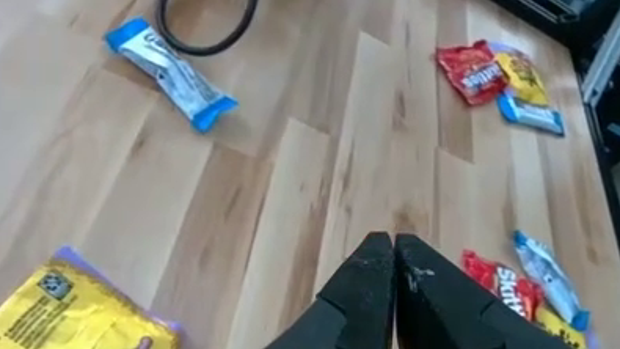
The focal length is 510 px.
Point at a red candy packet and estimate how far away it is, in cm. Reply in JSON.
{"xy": [470, 66], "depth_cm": 52.9}
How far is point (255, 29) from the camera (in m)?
0.41
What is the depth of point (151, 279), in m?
0.27
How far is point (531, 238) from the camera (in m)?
0.45
